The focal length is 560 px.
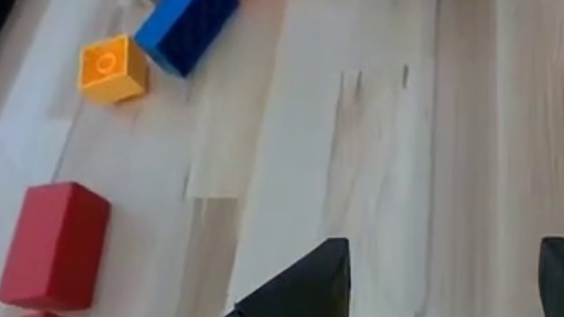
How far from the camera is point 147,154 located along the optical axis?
1.140ft

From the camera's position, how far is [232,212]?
305mm

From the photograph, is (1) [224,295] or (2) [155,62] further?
(2) [155,62]

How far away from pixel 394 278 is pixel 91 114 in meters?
0.227

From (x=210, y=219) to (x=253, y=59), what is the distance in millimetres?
104

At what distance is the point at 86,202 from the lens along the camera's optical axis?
0.324 meters

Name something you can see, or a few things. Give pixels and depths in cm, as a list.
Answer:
- red block (55, 242): 30.2 cm
- small yellow block (112, 68): 36.1 cm

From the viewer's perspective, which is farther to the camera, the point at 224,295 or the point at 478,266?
the point at 224,295

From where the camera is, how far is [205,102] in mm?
349

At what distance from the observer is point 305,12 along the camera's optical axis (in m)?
0.353

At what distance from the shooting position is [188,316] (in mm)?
288

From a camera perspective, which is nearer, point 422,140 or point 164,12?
point 422,140

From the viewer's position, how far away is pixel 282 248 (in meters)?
0.284

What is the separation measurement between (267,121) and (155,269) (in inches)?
3.89

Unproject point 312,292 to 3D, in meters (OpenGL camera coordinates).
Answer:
(0.005, -0.019, -0.080)

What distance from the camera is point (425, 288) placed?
24.5cm

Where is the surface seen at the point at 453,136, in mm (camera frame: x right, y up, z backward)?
(87, 11, -274)

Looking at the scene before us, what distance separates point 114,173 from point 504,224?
226mm
